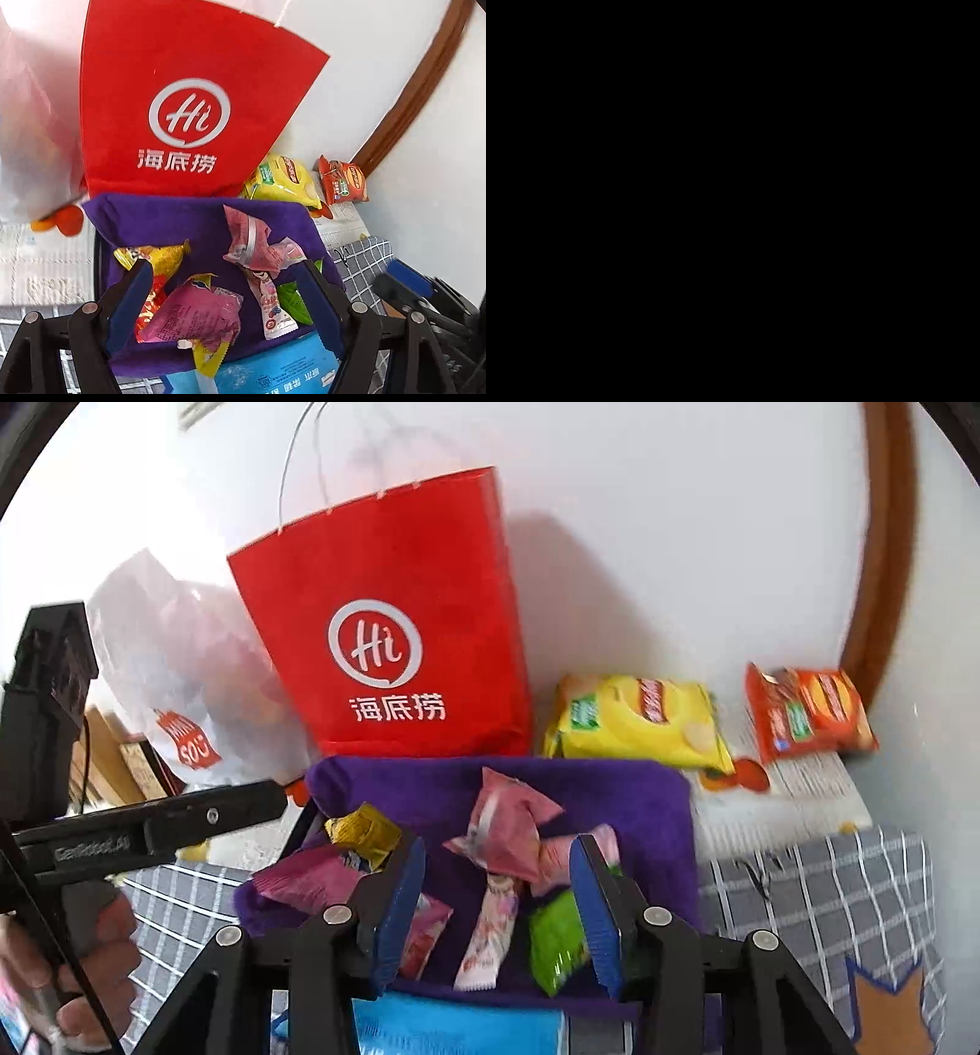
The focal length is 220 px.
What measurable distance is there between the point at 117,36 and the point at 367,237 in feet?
1.919

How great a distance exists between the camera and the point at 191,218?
12.04 inches

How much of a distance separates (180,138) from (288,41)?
15.2 cm

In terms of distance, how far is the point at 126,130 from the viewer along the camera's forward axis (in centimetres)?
19.9

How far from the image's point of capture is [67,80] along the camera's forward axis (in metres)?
0.199

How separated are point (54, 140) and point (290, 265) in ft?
1.182

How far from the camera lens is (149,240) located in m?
0.266

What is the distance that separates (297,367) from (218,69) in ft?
1.004

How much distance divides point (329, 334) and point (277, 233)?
0.980 feet

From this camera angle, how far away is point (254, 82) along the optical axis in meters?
0.201

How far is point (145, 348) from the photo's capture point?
17.7 centimetres

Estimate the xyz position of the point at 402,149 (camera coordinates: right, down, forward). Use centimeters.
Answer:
(47.9, -14.1, 53.2)

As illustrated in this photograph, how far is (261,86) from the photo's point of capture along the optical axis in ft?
0.675

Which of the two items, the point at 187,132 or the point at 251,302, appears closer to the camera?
the point at 187,132

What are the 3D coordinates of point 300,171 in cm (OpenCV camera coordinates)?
(12.1, -5.3, 45.8)

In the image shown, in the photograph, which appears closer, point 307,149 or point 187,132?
point 187,132

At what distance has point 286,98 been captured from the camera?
22.4 cm

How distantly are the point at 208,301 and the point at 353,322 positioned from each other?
13.0 centimetres

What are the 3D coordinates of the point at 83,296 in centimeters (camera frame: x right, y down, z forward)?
(-17.8, 11.2, 18.5)

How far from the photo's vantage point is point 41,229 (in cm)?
20.0

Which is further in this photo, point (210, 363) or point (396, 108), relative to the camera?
point (396, 108)

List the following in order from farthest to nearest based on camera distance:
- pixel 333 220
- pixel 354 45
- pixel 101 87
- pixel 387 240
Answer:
pixel 387 240, pixel 333 220, pixel 354 45, pixel 101 87

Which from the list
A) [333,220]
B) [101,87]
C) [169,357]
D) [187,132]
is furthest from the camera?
[333,220]
